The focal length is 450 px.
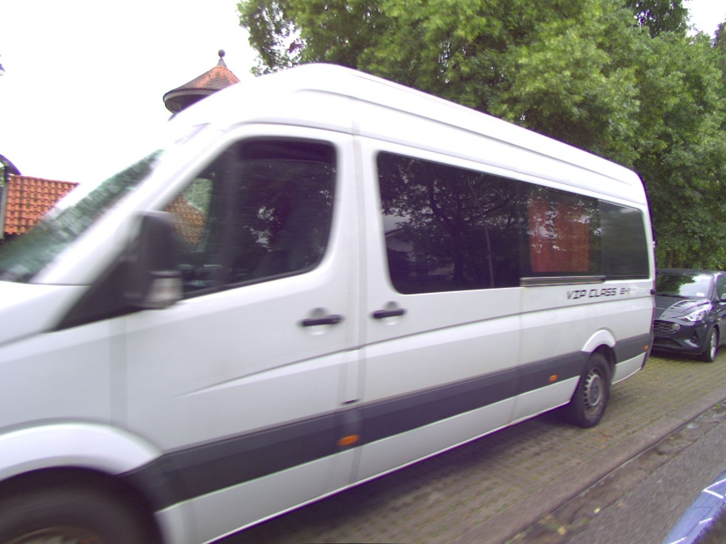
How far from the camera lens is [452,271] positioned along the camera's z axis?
2.67 metres

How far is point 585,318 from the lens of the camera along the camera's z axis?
3.94 meters

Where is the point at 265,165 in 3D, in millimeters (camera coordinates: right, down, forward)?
(-455, -479, 2083)

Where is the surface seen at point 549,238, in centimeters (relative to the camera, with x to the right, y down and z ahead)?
(159, -28, 384)

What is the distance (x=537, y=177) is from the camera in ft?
11.7

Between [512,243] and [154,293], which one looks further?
[512,243]

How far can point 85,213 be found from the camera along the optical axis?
3.06 meters

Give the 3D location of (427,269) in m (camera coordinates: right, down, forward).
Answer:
(0.38, -0.01, 2.64)

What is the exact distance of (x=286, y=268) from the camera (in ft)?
6.93

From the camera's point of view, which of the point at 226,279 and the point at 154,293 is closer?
the point at 154,293

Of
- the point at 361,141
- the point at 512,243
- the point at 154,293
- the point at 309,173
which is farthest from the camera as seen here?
the point at 512,243

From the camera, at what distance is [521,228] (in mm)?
3303

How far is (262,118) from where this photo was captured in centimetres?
204

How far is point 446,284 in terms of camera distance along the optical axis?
2.72 m

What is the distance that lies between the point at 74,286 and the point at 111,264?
14 cm

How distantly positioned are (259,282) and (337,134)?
2.87 feet

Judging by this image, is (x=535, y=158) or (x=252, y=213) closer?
(x=252, y=213)

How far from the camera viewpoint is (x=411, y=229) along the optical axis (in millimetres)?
2552

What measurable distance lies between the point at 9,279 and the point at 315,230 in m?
1.22

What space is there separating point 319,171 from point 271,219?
1.20 feet

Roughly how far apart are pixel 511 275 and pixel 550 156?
3.99 feet

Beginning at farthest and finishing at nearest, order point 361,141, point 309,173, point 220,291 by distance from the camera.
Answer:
1. point 361,141
2. point 309,173
3. point 220,291

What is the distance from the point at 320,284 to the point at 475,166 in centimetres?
146
